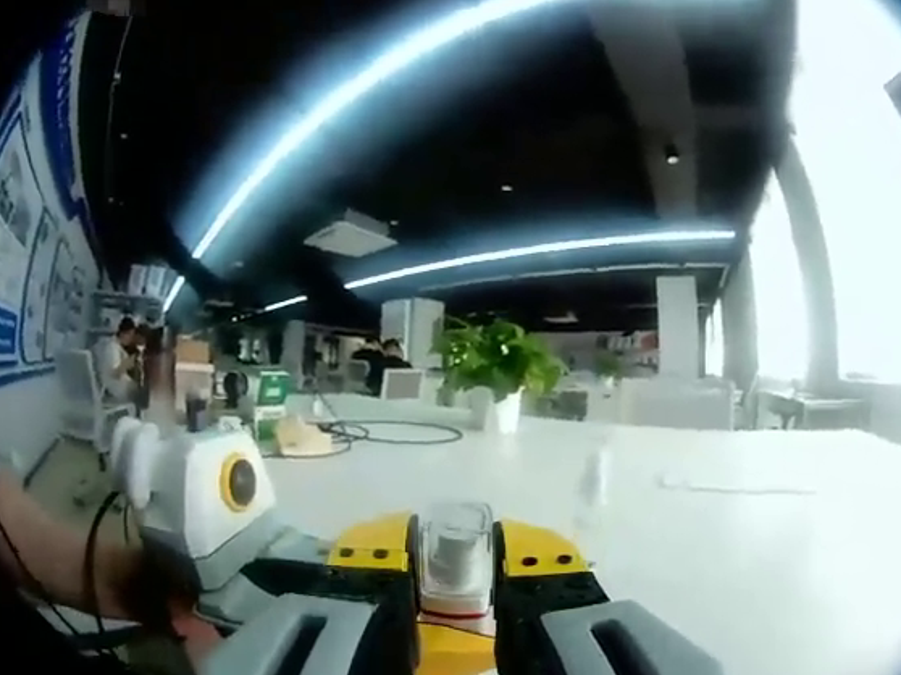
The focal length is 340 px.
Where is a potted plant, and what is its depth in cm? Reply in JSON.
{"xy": [494, 362], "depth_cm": 87.0}
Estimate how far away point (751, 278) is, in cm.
298.1
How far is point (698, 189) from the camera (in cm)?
244.7
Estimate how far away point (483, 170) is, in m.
2.71
